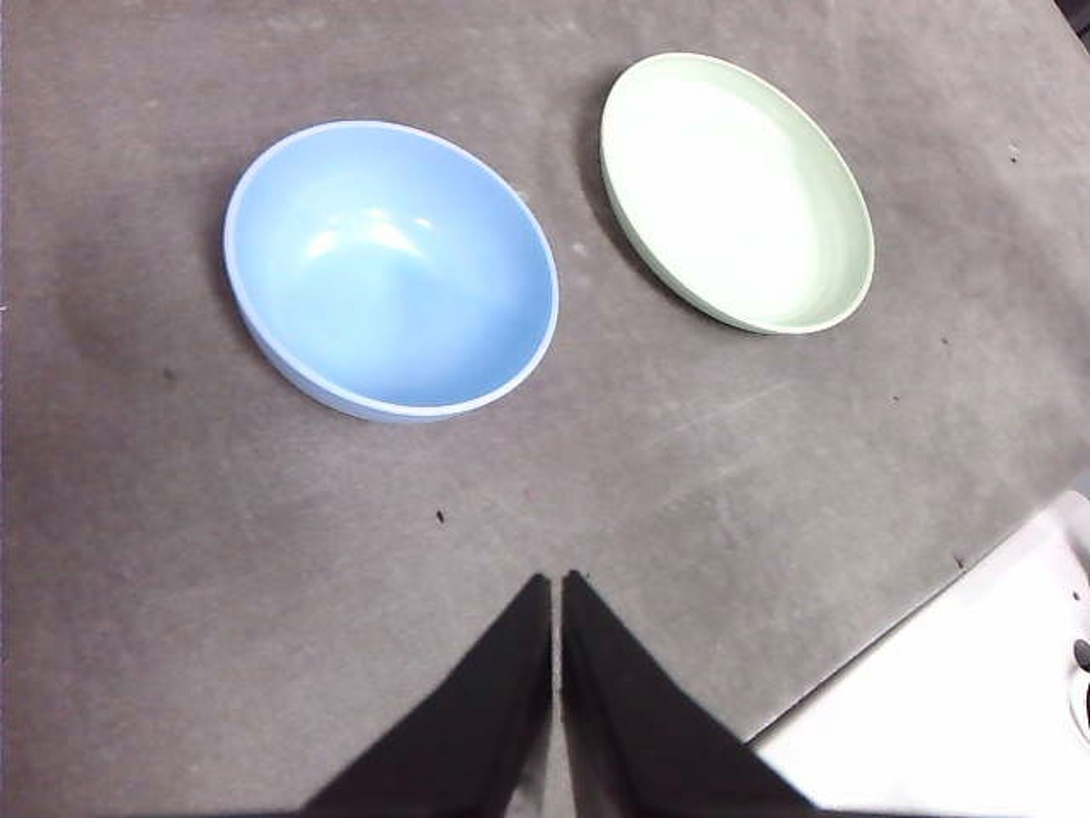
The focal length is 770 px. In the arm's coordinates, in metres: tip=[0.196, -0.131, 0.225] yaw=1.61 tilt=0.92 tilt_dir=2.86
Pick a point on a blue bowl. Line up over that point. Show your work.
Blue bowl: pixel (392, 271)
Spot straight below the gripper: (353, 737)
Offset right in the picture ≈ -0.010 m, after correcting for the viewing angle (in raw pixels, the point is right of the landing spot)
Offset up in the picture ≈ 0.199 m
Picture right, in the arm's axes = (cos(yaw), sin(yaw)) = (cos(1.61), sin(1.61)) = (-0.039, 0.999)
Picture up, in the arm's axes = (-sin(yaw), cos(yaw)) = (-0.999, -0.039)
Move = offset right * picture right + offset up * picture up = -0.010 * (-0.039, 0.999) + 0.199 * (-0.999, -0.039) = (-0.198, -0.018) m
New position = tip + move = (0.196, -0.131) + (-0.198, -0.018) = (-0.002, -0.149) m
Distance to move = sqrt((-0.198)^2 + (-0.018)^2) = 0.199 m
Lined up to begin with (within 0.02 m)? 0.199 >= 0.02, so no
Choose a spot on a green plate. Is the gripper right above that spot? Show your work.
Green plate: pixel (740, 203)
Spot straight below the gripper: (353, 737)
Offset right in the picture ≈ 0.205 m
Offset up in the picture ≈ 0.325 m
Picture right, in the arm's axes = (cos(yaw), sin(yaw)) = (cos(1.61), sin(1.61)) = (-0.039, 0.999)
Picture up, in the arm's axes = (-sin(yaw), cos(yaw)) = (-0.999, -0.039)
Move = offset right * picture right + offset up * picture up = 0.205 * (-0.039, 0.999) + 0.325 * (-0.999, -0.039) = (-0.333, 0.192) m
New position = tip + move = (0.196, -0.131) + (-0.333, 0.192) = (-0.137, 0.061) m
Distance to move = sqrt((-0.333)^2 + 0.192^2) = 0.384 m
Lined up (within 0.02 m)? 0.384 >= 0.02, so no
